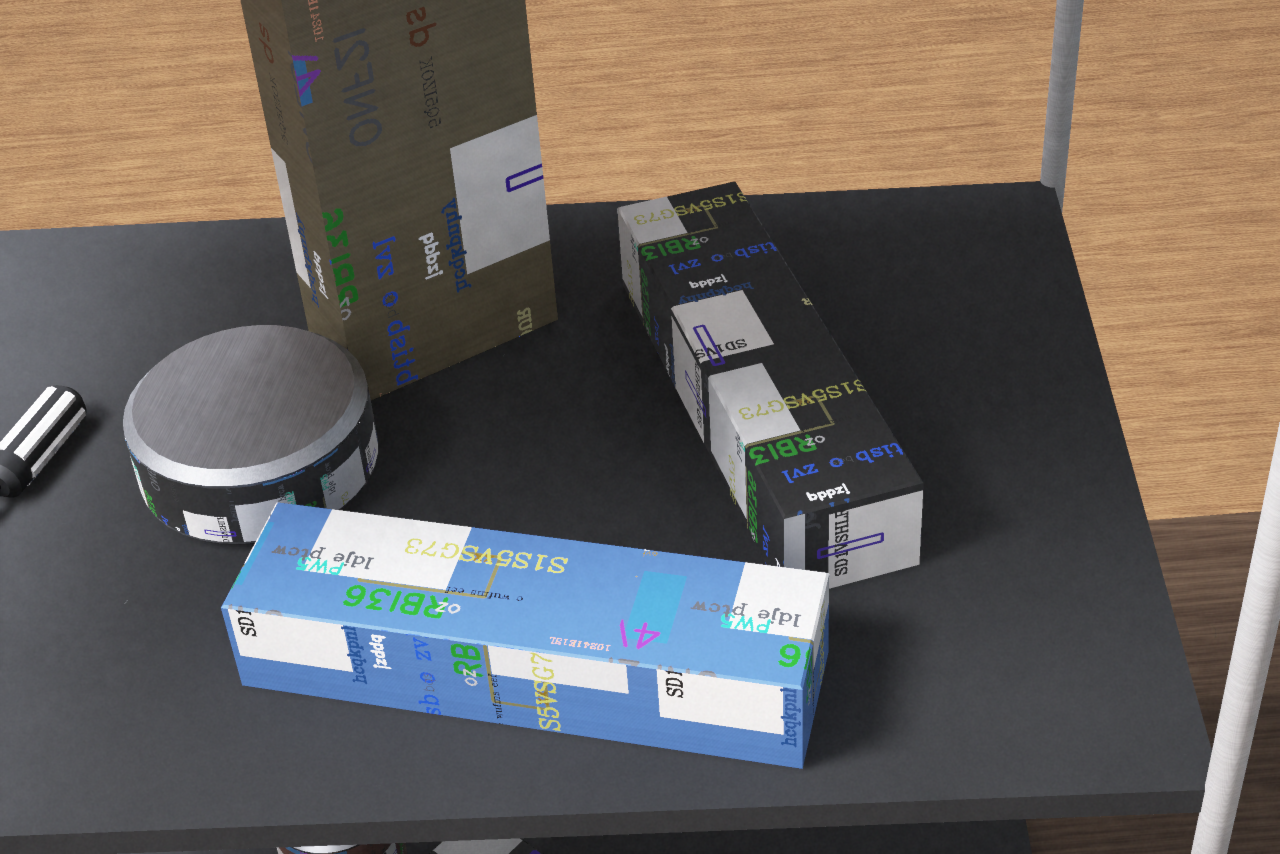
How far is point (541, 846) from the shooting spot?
98.9 cm

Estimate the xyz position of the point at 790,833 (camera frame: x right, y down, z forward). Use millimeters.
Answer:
(73, 198, 987)

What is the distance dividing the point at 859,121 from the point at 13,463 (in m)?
2.51

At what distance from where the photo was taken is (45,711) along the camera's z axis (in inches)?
25.40

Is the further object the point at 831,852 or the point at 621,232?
the point at 831,852

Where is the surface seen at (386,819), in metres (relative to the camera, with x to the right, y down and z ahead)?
(-0.076, 0.117, 0.606)

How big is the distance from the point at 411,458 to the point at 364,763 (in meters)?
0.14

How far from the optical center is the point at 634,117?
3154 millimetres

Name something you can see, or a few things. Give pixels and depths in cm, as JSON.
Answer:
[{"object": "can", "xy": [250, 430], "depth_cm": 68.9}]

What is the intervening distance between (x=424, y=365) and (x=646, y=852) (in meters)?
0.33

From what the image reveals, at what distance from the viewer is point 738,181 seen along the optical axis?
3009 millimetres

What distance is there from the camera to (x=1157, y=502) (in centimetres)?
245.3

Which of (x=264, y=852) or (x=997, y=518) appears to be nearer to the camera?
(x=997, y=518)

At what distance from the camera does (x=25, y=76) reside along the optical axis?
10.976ft

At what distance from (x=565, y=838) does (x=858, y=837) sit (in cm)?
14.3

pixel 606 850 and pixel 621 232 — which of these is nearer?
pixel 621 232

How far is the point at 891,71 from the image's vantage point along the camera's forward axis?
3.21 m

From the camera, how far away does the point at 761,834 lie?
0.99 meters
